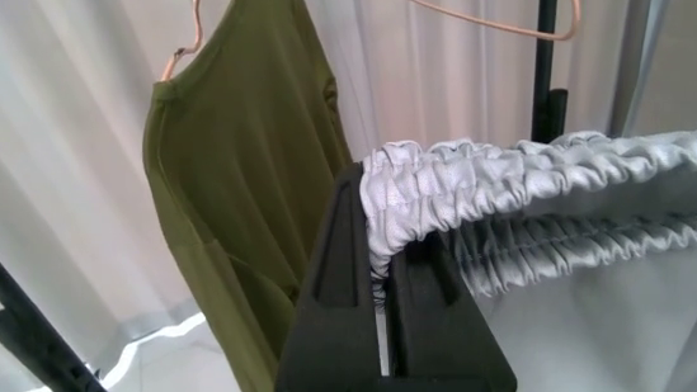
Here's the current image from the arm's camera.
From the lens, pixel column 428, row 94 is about 132.6 centimetres away.
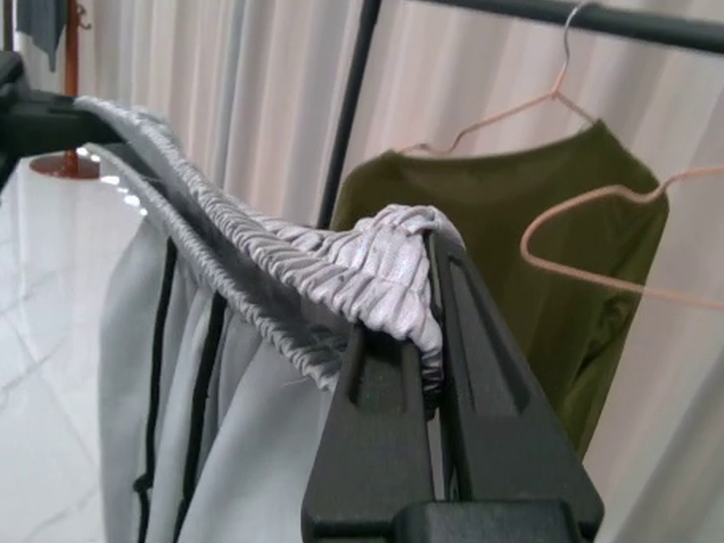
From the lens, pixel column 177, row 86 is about 211.6 centimetres away.
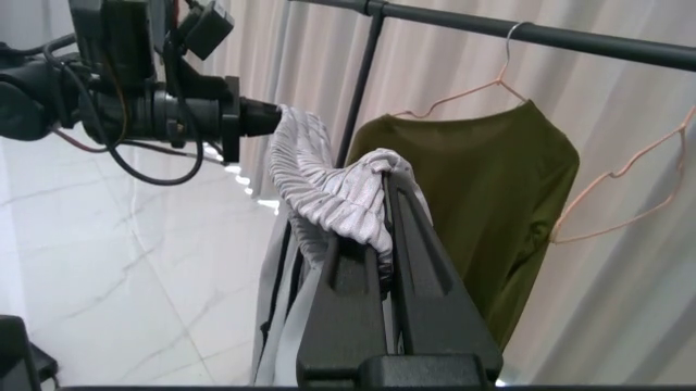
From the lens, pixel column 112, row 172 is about 208.8 centimetres away.
